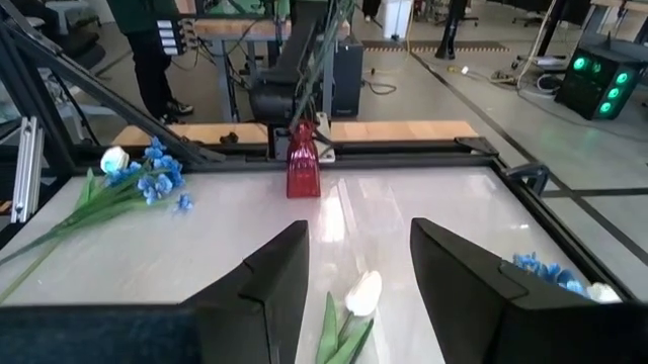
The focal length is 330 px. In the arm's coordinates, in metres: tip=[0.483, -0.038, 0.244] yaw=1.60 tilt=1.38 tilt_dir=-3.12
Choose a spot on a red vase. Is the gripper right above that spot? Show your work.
Red vase: at (302, 186)
Spot straight below the gripper: below the image
Gap right in the image: about -0.038 m
Gap up in the image: about 0.341 m
Image right, in the arm's axes = (cos(yaw), sin(yaw)) = (cos(1.60), sin(1.60)) = (-0.029, 1.000)
Image up, in the arm's axes = (-sin(yaw), cos(yaw)) = (-1.000, -0.029)
Move = gap right * image right + gap up * image up = -0.038 * (-0.029, 1.000) + 0.341 * (-1.000, -0.029) = (-0.340, -0.048) m
New position = tip + move = (0.483, -0.038) + (-0.340, -0.048) = (0.143, -0.086) m
Length of the move = sqrt((-0.340)^2 + (-0.048)^2) = 0.343 m
Lined up (within 0.02 m)? 0.343 >= 0.02, so no
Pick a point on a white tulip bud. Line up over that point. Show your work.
White tulip bud: at (360, 299)
Spot straight below the gripper: below the image
Gap right in the image: about 0.034 m
Gap up in the image: about 0.144 m
Image right, in the arm's axes = (cos(yaw), sin(yaw)) = (cos(1.60), sin(1.60)) = (-0.029, 1.000)
Image up, in the arm's axes = (-sin(yaw), cos(yaw)) = (-1.000, -0.029)
Move = gap right * image right + gap up * image up = 0.034 * (-0.029, 1.000) + 0.144 * (-1.000, -0.029) = (-0.145, 0.030) m
New position = tip + move = (0.483, -0.038) + (-0.145, 0.030) = (0.338, -0.008) m
Length of the move = sqrt((-0.145)^2 + 0.030^2) = 0.148 m
Already lined up (within 0.02 m)? 0.148 >= 0.02, so no
